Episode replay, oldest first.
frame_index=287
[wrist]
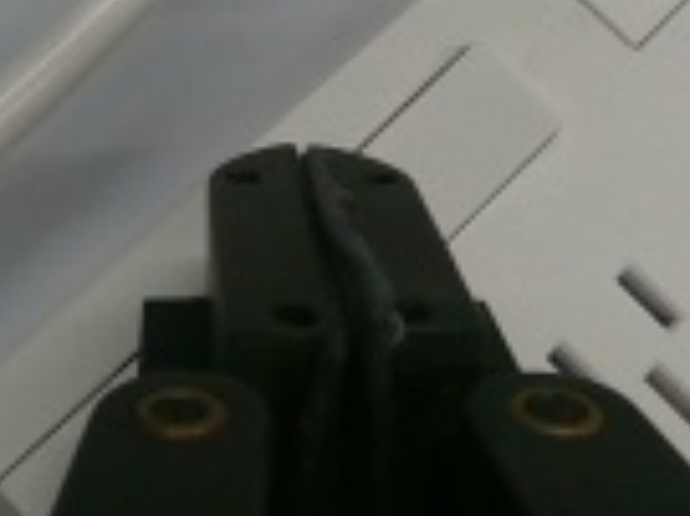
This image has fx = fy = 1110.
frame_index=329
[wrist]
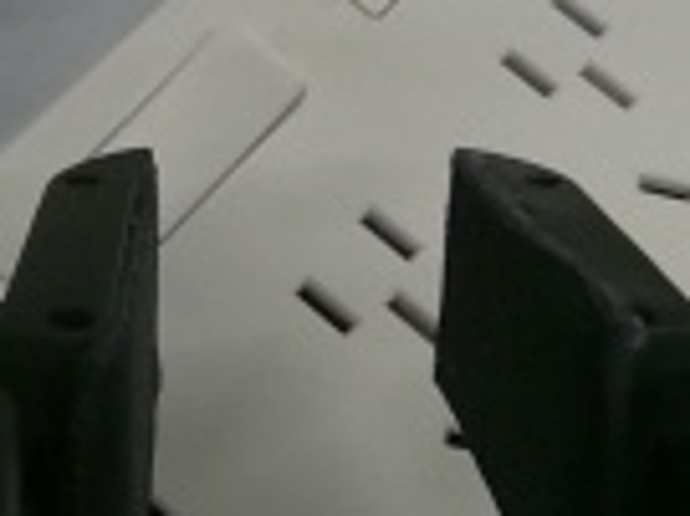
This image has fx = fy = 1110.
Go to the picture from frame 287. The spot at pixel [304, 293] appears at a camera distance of 0.08 meters.
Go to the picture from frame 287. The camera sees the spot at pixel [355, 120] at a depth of 0.12 meters.
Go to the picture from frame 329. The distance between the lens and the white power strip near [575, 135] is 0.15 meters.
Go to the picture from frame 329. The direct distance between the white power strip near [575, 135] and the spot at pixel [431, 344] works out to 0.04 meters.
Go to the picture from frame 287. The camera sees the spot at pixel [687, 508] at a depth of 0.07 meters.
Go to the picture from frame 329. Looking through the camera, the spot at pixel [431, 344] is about 0.13 meters away.
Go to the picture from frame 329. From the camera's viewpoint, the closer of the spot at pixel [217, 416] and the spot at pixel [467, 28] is the spot at pixel [217, 416].
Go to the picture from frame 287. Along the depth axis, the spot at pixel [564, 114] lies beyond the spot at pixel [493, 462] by 0.06 meters.
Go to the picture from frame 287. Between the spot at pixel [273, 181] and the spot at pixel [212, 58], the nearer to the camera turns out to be the spot at pixel [273, 181].
